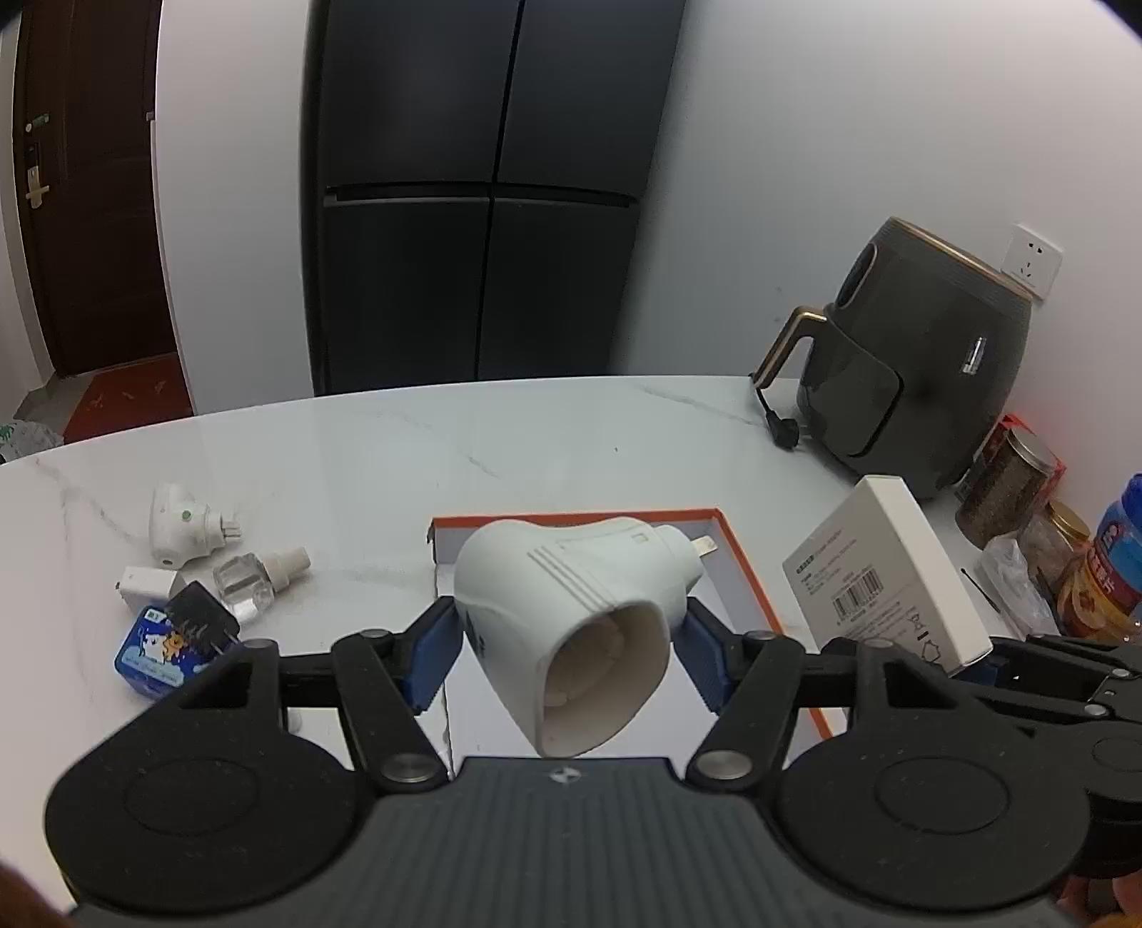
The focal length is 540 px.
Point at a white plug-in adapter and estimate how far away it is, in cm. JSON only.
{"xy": [572, 614], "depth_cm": 10.9}
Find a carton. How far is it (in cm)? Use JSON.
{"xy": [886, 579], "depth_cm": 15.6}
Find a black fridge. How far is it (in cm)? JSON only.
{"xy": [479, 193], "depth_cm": 112.1}
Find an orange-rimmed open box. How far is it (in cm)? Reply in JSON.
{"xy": [743, 572], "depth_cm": 39.0}
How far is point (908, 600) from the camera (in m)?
0.15
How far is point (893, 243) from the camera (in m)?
0.47
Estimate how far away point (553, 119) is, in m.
1.04
